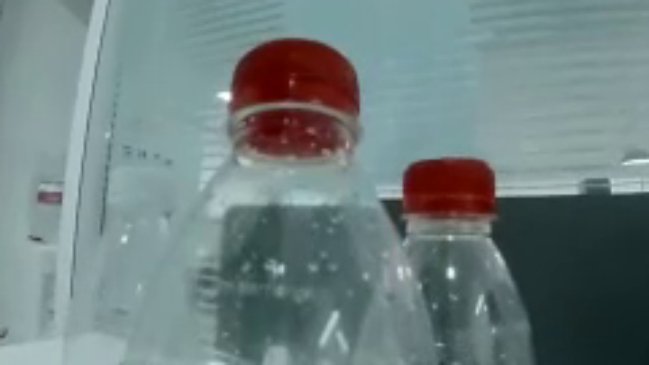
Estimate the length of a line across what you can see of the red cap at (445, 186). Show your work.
Actual size: about 3.0 cm
Endpoints: (404, 186), (493, 186)
Size in the image = 493 - 404 = 89 px
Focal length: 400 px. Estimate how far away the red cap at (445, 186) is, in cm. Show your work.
Distance from the camera = focal length * actual size / size in the image = 400 * 3.0 / 89 = 13.5 cm
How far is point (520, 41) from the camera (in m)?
0.518
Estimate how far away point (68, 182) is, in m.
0.807
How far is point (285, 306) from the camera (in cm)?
7.5
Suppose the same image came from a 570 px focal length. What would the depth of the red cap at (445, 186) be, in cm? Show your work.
Distance from the camera = focal length * actual size / size in the image = 570 * 3.0 / 89 = 19.2 cm
